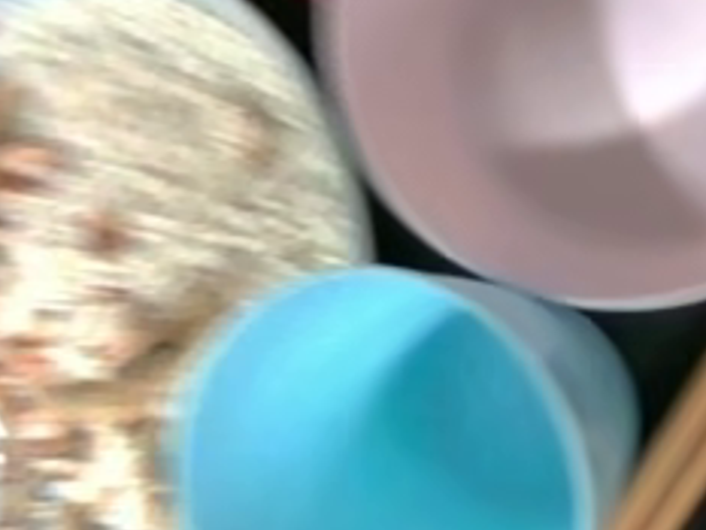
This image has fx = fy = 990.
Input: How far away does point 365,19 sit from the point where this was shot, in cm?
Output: 21.5 centimetres
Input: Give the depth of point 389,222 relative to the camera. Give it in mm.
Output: 255 millimetres
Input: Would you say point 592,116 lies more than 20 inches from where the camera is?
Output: no
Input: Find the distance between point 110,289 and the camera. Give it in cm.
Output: 26.7 centimetres
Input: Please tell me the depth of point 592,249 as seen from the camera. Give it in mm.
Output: 216 millimetres
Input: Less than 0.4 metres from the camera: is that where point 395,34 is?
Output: yes
